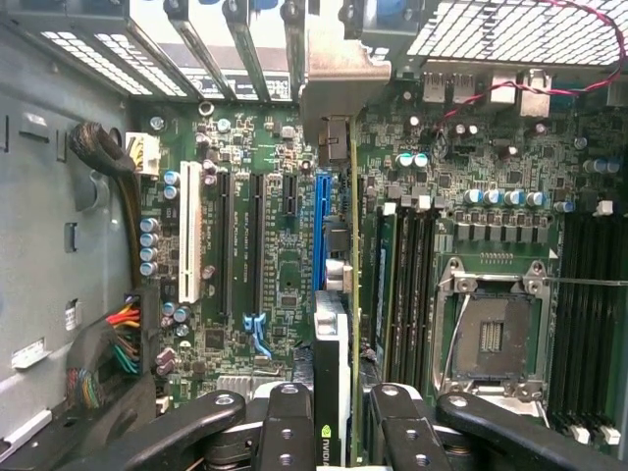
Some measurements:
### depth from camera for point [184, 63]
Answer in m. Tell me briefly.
0.179 meters or so.

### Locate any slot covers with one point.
[196, 38]

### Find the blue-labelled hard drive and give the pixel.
I don't see a blue-labelled hard drive.

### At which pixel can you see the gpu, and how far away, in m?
[332, 343], 0.122 meters

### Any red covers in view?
no

